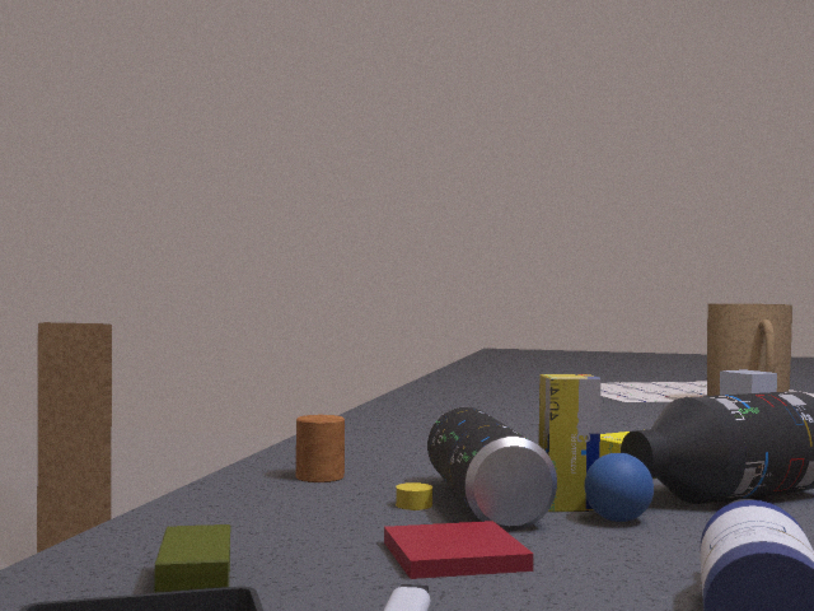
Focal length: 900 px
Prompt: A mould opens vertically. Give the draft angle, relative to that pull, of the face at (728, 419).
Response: 43°

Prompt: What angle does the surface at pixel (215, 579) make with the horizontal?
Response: 90°

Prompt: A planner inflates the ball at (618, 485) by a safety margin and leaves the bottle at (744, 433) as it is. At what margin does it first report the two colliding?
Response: 0.01 metres

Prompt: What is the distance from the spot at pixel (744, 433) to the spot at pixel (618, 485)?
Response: 0.10 metres

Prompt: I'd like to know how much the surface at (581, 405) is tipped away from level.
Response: 90°

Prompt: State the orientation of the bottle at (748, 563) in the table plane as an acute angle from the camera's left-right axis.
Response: 73°

